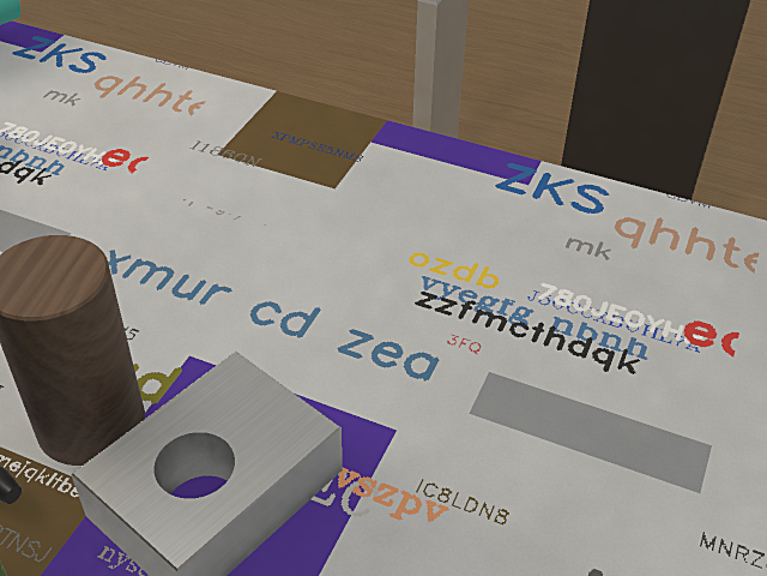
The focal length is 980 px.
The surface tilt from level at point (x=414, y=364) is 0°.
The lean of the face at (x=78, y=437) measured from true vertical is 0°.
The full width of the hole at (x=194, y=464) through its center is 2.3 centimeters.
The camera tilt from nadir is 46°.
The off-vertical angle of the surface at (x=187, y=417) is 90°.
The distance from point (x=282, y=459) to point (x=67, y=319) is 7.3 centimeters.
